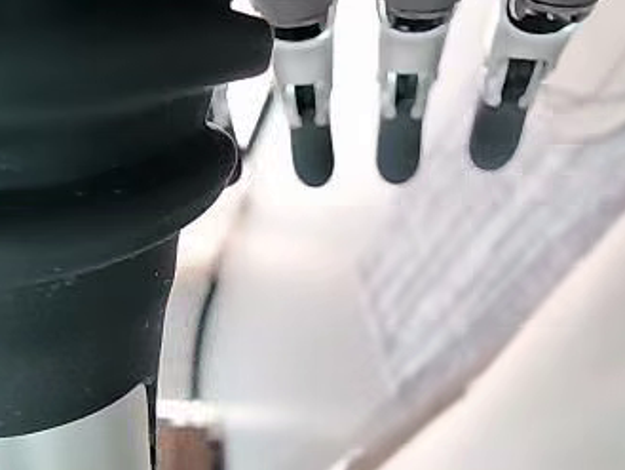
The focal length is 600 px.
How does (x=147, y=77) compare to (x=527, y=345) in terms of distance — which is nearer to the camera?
(x=147, y=77)

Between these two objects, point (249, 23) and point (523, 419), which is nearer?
point (249, 23)

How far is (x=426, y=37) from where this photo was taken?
15.6 cm

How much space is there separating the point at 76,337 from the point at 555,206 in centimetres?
95.7

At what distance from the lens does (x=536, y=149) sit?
973mm

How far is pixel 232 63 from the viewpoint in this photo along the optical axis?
69 millimetres

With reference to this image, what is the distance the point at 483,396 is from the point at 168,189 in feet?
1.30

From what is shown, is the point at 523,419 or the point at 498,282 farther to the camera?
the point at 498,282

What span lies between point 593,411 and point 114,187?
0.39 meters

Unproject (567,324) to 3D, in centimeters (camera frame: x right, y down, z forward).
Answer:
(18.0, 6.3, 41.7)

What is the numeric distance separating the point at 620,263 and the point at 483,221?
2.077 feet

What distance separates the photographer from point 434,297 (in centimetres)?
113.8

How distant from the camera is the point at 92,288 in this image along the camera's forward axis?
6.3 cm

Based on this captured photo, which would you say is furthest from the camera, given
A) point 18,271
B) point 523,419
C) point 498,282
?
point 498,282

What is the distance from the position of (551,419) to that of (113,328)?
0.37 meters

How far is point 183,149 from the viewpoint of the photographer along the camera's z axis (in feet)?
0.22

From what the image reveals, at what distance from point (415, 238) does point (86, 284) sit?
117.9 cm

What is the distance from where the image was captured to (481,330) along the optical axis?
1.02 m

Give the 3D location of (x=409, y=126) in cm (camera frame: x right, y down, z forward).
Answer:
(2.8, -3.0, 18.0)

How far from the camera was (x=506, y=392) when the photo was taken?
1.322 ft

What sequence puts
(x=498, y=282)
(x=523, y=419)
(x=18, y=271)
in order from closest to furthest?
1. (x=18, y=271)
2. (x=523, y=419)
3. (x=498, y=282)

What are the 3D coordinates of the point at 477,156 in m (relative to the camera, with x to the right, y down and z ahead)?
(0.047, -0.021, 0.176)

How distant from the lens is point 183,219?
0.07 metres
